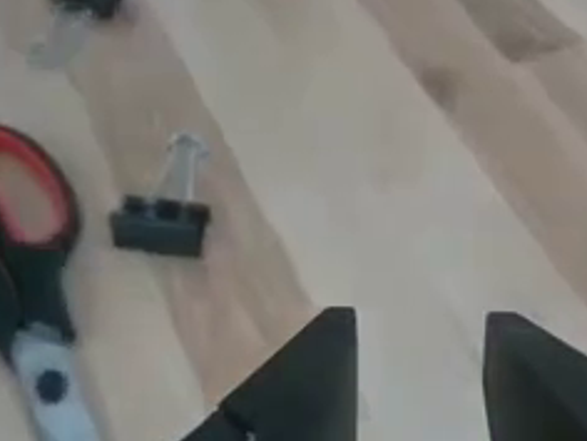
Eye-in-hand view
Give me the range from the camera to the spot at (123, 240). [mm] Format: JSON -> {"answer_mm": 297}
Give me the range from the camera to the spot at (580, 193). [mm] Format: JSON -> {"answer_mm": 312}
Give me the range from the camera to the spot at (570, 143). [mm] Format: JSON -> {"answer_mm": 327}
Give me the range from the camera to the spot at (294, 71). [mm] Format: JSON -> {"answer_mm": 352}
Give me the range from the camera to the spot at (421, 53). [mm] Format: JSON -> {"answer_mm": 358}
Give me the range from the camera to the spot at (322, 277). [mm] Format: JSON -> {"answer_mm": 291}
